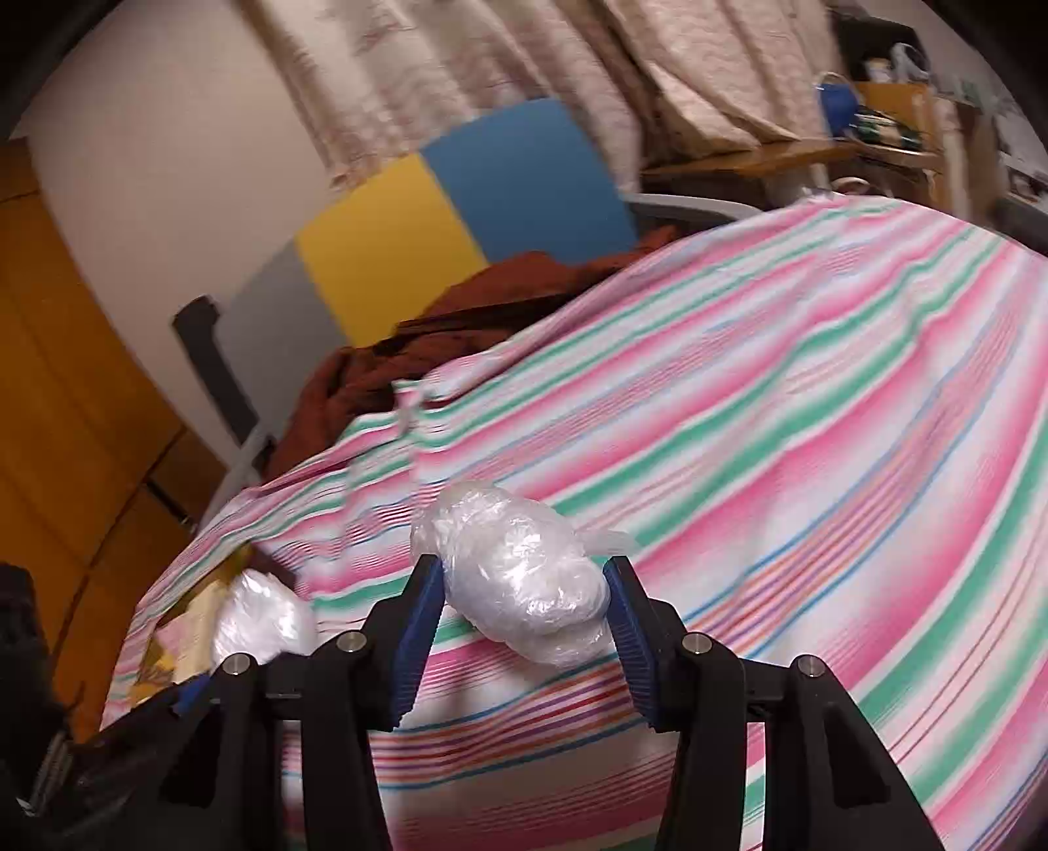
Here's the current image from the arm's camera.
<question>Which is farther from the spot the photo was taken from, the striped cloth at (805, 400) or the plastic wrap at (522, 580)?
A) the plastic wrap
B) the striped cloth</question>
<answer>B</answer>
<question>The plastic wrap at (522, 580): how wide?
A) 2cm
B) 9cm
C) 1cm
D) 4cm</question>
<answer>D</answer>
